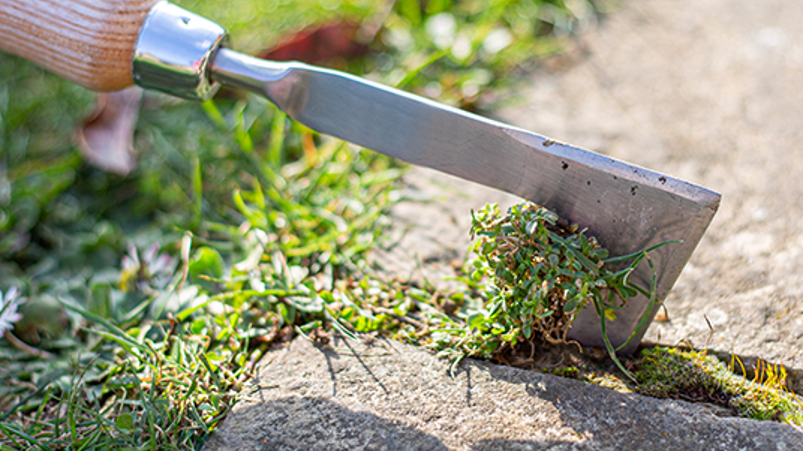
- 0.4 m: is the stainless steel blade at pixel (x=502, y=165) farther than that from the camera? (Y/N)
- N
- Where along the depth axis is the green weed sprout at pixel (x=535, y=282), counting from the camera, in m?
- Close to 0.291 m.
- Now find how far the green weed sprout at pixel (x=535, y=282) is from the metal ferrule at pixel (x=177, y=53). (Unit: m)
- It's about 0.109 m.
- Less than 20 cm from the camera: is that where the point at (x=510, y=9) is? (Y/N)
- N
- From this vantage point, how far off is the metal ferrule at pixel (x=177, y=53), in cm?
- Roughly 30.5 cm.
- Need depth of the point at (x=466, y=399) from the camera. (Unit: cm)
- About 29.0 cm from the camera.
